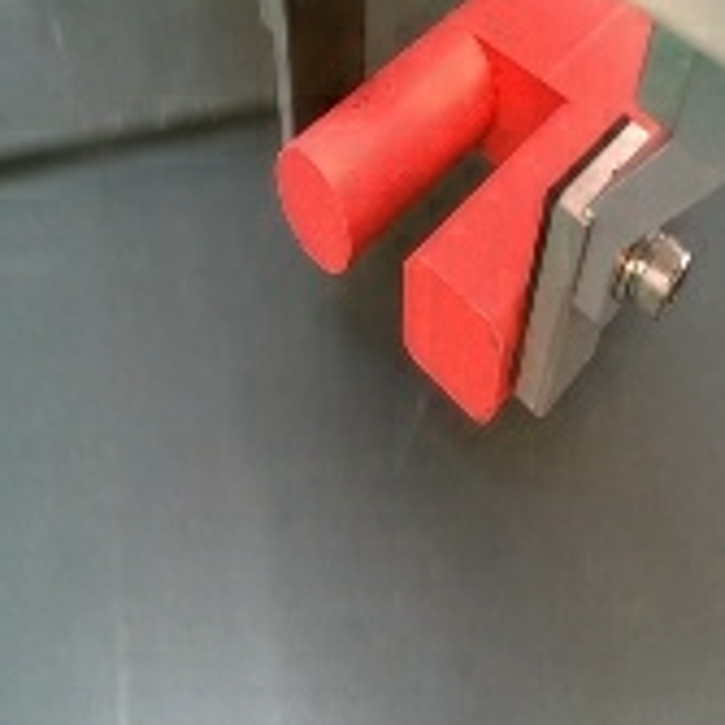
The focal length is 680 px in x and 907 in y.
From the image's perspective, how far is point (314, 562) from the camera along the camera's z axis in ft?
0.505

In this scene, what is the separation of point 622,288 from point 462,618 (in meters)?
0.066

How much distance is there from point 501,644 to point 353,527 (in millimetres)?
38

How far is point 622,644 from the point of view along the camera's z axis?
0.144 metres

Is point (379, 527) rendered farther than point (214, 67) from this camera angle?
No

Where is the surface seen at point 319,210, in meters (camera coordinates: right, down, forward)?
(-0.010, -0.026, 0.155)

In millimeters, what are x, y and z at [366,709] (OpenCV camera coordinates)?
(1, 54, 139)

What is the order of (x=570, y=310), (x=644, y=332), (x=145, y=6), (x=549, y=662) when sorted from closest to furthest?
(x=570, y=310) → (x=549, y=662) → (x=644, y=332) → (x=145, y=6)

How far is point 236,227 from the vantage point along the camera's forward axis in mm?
201

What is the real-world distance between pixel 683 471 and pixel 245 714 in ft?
0.363

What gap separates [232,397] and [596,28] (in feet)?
0.377

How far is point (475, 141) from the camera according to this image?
17.4 cm

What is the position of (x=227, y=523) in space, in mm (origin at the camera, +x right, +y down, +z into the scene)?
(-31, 28, 159)

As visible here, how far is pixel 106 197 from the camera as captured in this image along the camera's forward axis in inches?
8.17

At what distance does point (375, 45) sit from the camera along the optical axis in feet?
0.709

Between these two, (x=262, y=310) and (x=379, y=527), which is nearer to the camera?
(x=379, y=527)

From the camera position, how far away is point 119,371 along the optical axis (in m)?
0.179

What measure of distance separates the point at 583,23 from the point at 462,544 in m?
0.101

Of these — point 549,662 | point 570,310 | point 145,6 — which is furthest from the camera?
point 145,6

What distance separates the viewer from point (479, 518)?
158 mm

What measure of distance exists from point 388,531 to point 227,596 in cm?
3.8

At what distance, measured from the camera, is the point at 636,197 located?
105mm

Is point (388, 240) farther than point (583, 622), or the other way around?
point (388, 240)
